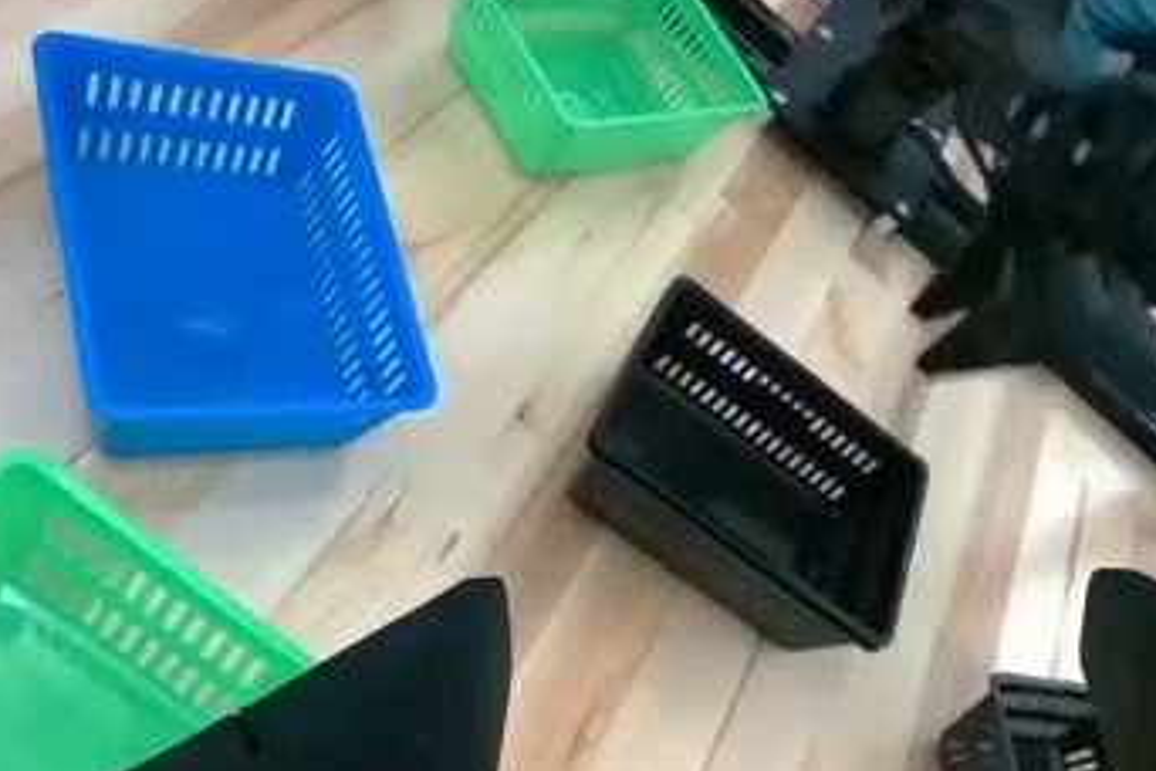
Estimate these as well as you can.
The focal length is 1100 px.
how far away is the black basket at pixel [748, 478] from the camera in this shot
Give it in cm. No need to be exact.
Judging by eye, the black basket at pixel [748, 478] is 55 centimetres from the camera.
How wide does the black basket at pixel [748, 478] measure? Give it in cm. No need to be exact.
The black basket at pixel [748, 478] has a width of 16 centimetres.
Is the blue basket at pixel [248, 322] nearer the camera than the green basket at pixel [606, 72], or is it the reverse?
Comparing how far the blue basket at pixel [248, 322] and the green basket at pixel [606, 72] are from the camera, the nearer is the blue basket.
